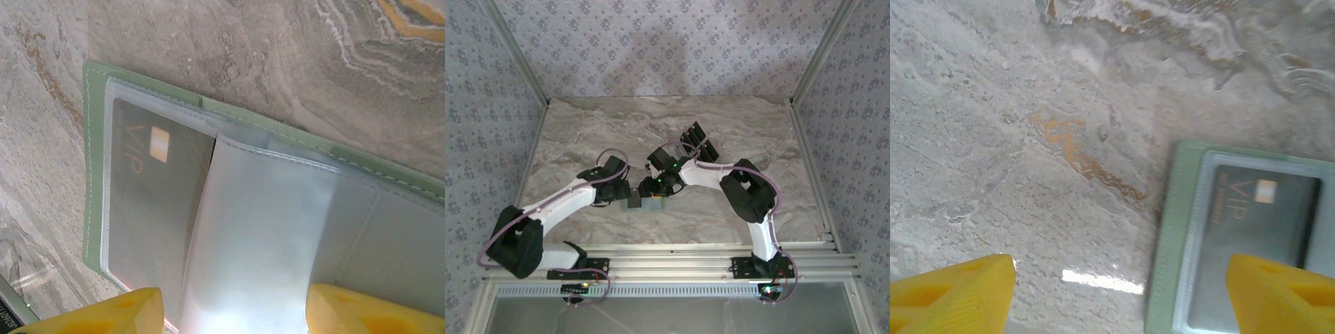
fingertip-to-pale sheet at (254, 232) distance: 22 mm.
